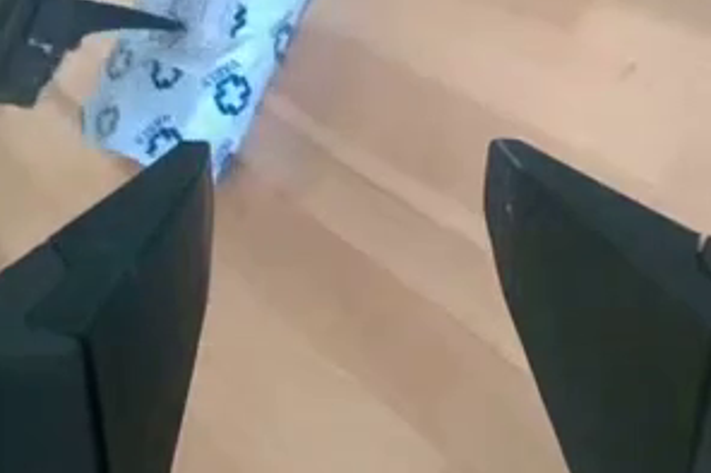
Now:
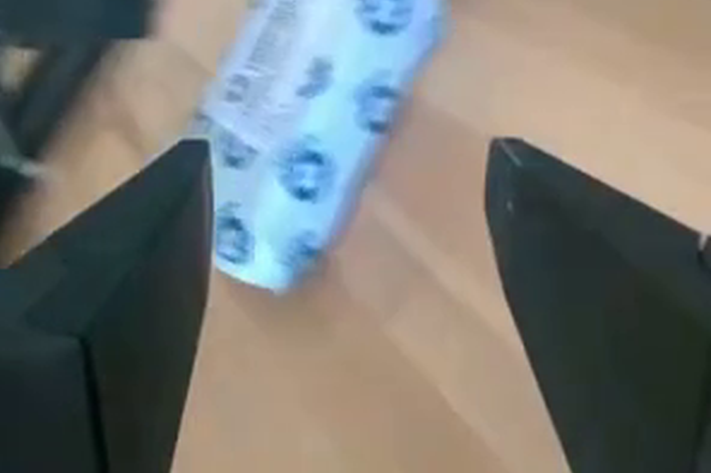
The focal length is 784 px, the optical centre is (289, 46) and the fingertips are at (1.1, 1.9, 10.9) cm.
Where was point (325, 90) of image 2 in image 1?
[246, 28]
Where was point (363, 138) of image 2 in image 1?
[269, 55]
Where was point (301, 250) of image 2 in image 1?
[226, 155]
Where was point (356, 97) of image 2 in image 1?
[273, 32]
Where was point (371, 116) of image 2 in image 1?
[274, 38]
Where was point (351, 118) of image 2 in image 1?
[271, 49]
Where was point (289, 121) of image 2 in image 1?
[216, 54]
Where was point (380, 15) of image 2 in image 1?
out of view
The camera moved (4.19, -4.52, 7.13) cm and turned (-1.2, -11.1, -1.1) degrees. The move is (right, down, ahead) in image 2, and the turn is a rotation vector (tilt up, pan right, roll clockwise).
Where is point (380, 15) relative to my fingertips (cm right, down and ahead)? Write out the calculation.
Match in image 1: out of view, so can't triangulate
Depth by eye ~ 37.3 cm
Right of the camera = (x - centre x) * depth / focal length = (380 - 289) * 37.3 / 784 = 4.3 cm
Down from the camera = (y - centre y) * depth / focal length = (15 - 46) * 37.3 / 784 = -1.5 cm
From the fingertips = (right, down, depth) - fingertips = (4.3, -1.5, 37.3) - (1.1, 1.9, 10.9) = (3.2, -3.4, 26.4) cm
Is that point where the fingertips would close? no
